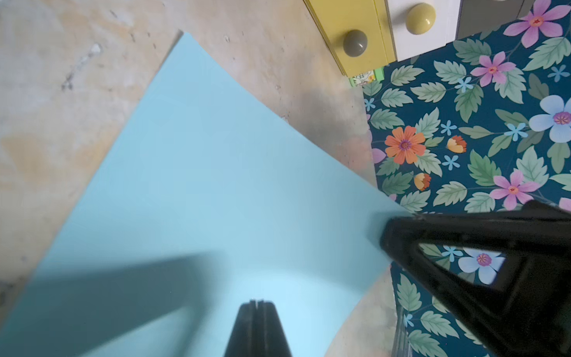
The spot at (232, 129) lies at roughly 12.5 cm from the camera.
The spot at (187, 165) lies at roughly 9.8 cm from the camera.
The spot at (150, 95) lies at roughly 8.8 cm from the camera.
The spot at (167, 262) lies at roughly 8.5 cm from the camera.
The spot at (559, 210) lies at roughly 14.9 cm from the camera.
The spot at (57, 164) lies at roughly 6.2 cm from the camera.
